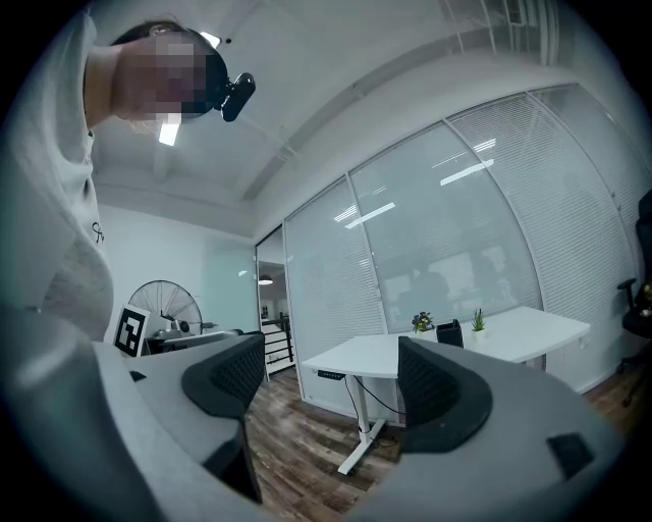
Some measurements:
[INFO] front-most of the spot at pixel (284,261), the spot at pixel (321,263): The spot at pixel (321,263)
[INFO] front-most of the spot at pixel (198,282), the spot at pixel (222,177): The spot at pixel (198,282)
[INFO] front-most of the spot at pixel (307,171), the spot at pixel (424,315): The spot at pixel (424,315)
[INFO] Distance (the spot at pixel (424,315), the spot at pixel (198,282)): 252 cm
